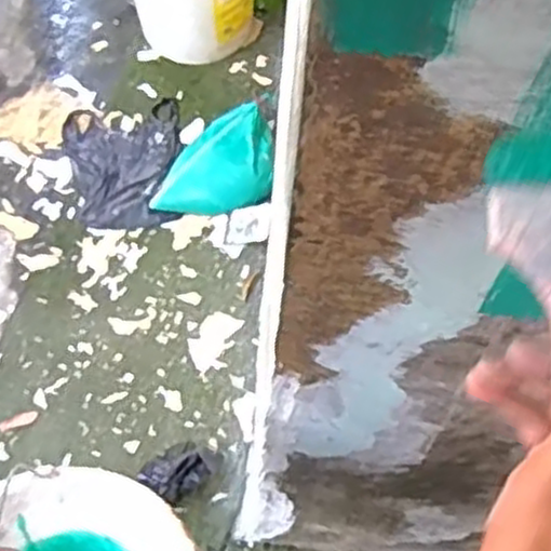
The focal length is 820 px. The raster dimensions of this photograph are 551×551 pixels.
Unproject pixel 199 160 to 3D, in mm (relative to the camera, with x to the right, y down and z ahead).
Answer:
(-158, -239, 1698)

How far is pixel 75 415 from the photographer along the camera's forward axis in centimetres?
151.5

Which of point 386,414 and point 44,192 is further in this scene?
point 44,192

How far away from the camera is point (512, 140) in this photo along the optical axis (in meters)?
0.44

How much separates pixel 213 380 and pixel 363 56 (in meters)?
1.20

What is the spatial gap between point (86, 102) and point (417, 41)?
5.295 feet

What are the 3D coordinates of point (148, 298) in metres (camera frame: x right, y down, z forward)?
(-0.248, 0.044, 1.625)

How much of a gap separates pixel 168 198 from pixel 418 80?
1.33 m

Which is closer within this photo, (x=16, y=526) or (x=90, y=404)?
(x=16, y=526)

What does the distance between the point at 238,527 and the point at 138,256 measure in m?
0.56

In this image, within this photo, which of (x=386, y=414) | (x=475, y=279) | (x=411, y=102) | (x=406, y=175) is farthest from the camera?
(x=386, y=414)

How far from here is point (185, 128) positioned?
184.6cm

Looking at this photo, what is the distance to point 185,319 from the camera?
63.40 inches

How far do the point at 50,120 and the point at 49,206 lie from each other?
23.9 centimetres

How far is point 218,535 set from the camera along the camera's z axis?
1406mm

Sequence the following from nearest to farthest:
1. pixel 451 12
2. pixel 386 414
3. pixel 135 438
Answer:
pixel 451 12 < pixel 386 414 < pixel 135 438

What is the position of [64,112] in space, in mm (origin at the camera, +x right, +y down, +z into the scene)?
(-482, -371, 1863)

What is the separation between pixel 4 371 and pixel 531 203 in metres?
1.31

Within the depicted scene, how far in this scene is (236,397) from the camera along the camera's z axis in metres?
1.52

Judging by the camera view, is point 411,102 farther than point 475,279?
No

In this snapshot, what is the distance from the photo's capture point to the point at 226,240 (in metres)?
1.68

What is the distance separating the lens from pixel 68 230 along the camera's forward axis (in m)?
1.72

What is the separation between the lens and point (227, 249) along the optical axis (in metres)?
1.66
